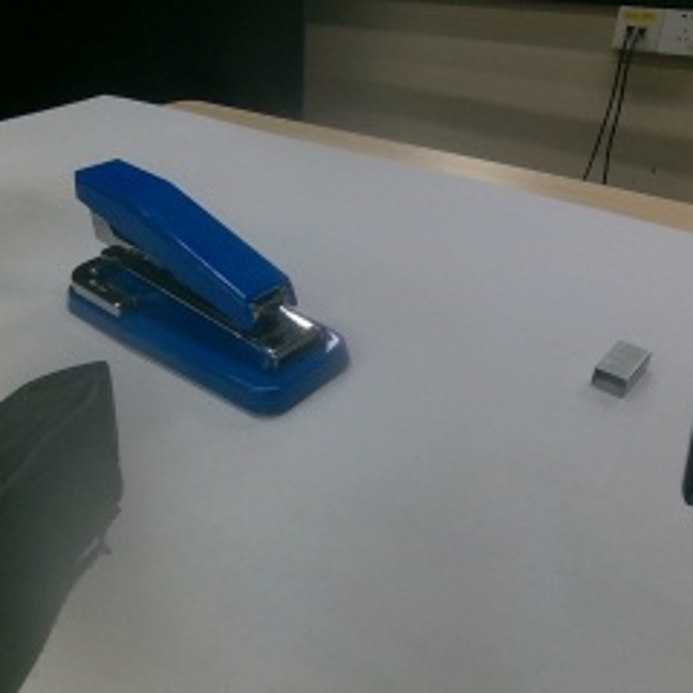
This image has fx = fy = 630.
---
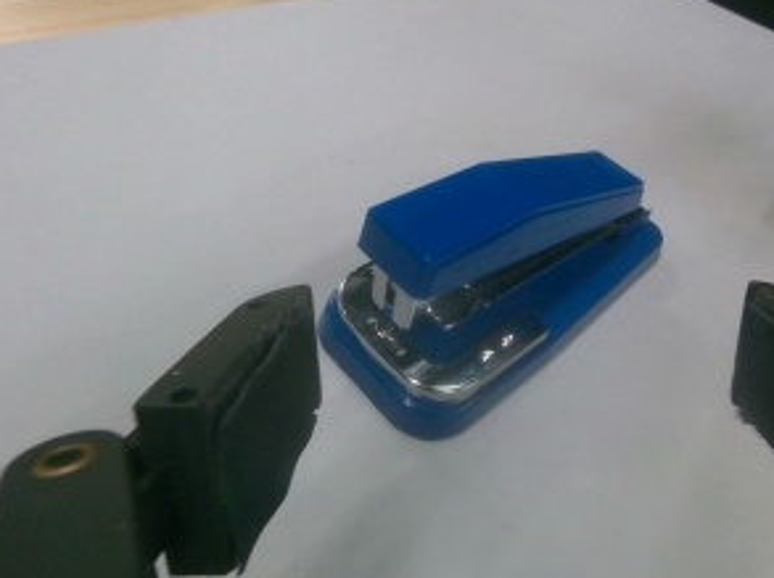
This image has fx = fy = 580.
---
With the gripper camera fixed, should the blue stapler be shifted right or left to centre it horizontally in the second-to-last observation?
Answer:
right
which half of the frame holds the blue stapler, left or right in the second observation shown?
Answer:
right
